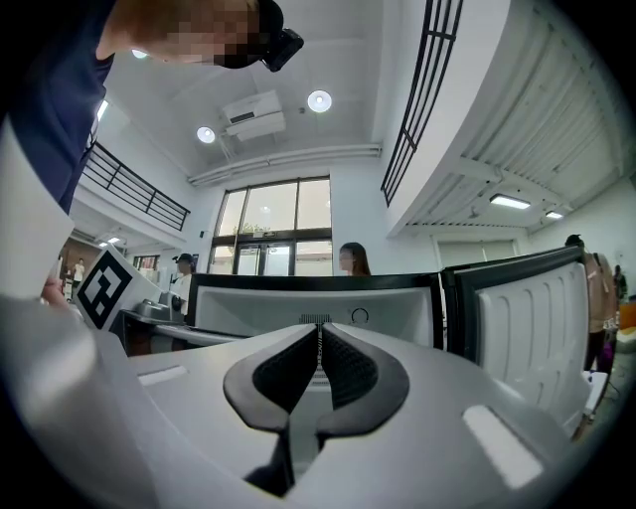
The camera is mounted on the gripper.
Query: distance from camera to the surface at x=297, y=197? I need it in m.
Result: roughly 3.958 metres
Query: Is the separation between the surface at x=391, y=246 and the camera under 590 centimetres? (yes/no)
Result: yes
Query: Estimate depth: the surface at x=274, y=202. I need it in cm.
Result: roughly 402.8 centimetres
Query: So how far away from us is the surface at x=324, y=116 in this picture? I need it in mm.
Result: roughly 3040 millimetres
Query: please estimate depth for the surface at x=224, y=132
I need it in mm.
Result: roughly 3087 millimetres
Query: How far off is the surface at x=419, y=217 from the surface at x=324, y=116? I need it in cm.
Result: roughly 332.1 centimetres
